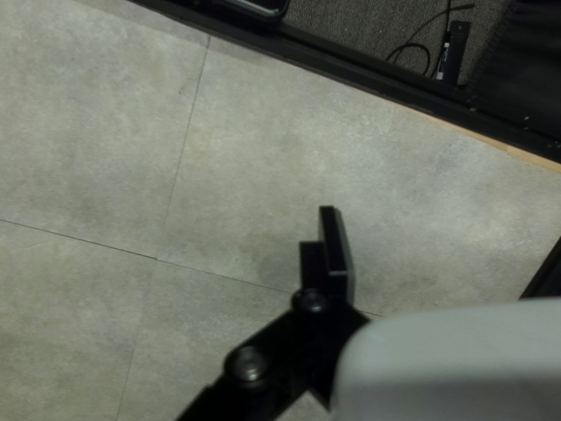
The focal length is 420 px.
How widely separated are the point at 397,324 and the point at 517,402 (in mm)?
23

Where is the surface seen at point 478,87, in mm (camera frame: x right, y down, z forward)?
(481, -300, 993)

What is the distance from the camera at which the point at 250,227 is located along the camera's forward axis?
317 millimetres

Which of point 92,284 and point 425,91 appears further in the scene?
point 92,284

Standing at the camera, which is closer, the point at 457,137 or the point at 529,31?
the point at 457,137

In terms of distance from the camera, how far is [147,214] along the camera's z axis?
0.311 meters

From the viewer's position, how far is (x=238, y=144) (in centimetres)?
29.0

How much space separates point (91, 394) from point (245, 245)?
0.683 feet

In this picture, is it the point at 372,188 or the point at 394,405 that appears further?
the point at 372,188

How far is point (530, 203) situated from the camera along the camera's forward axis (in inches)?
12.21

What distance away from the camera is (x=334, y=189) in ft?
0.998

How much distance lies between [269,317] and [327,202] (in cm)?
11.4

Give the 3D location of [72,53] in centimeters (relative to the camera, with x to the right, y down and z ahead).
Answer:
(-12.7, -9.5, 26.5)

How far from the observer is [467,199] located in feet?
1.013

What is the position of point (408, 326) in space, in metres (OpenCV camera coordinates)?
(0.024, 0.022, 0.077)

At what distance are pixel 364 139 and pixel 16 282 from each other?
284mm

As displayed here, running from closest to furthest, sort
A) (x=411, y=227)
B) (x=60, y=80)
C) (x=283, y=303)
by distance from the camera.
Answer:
(x=60, y=80), (x=411, y=227), (x=283, y=303)

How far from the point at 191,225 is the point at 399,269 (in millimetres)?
167

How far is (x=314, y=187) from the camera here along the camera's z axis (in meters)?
0.304

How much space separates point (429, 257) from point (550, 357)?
0.272 meters

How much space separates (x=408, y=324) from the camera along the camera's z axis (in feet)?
0.254

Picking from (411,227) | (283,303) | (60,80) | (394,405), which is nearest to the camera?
(394,405)

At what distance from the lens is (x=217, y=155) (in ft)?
0.961
